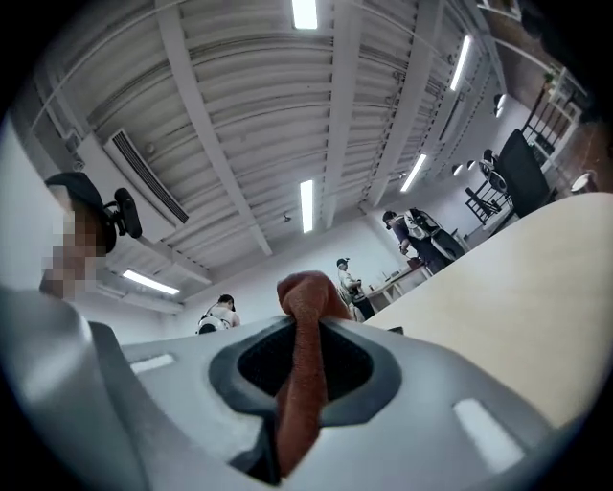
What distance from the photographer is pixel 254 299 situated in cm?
319.8

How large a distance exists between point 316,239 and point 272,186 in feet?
6.193

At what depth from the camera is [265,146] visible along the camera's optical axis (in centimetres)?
177.7

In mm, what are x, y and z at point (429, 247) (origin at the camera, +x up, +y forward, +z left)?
(-24, 1369, -1393)

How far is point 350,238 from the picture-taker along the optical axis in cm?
384.3

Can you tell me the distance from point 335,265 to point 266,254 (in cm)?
175.8

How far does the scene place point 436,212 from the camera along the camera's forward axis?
3.940m

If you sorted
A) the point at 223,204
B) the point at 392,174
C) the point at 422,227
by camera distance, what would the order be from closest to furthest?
1. the point at 422,227
2. the point at 223,204
3. the point at 392,174

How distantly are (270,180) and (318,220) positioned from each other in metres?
1.950

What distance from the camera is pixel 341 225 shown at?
4029 millimetres

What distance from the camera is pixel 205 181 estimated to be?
1.749m

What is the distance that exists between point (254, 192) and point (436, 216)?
17.896 feet

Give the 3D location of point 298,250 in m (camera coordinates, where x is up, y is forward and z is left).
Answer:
(-0.129, 3.716, 0.246)

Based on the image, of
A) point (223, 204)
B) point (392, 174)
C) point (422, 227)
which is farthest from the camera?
point (392, 174)

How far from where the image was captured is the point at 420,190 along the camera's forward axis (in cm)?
440.8

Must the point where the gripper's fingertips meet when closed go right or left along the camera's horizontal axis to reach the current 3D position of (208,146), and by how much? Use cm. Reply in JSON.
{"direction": "left", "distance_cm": 109.6}

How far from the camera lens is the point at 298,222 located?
365.5 cm

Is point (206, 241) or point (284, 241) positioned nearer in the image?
point (206, 241)

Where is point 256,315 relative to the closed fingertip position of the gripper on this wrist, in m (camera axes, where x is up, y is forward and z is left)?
(-1.554, 2.913, 1.176)

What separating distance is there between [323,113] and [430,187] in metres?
5.415

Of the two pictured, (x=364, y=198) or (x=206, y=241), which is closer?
(x=206, y=241)

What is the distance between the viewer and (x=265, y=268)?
352.8 centimetres

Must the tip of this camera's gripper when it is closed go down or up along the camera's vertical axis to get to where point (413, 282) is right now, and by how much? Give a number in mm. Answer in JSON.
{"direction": "down", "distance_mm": 875}

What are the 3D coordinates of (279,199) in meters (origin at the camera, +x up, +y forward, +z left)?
(0.902, 2.740, 0.564)

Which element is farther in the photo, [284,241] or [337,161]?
[284,241]

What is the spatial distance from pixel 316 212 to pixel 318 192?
65.8 centimetres

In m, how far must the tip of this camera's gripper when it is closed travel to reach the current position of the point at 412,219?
1.873
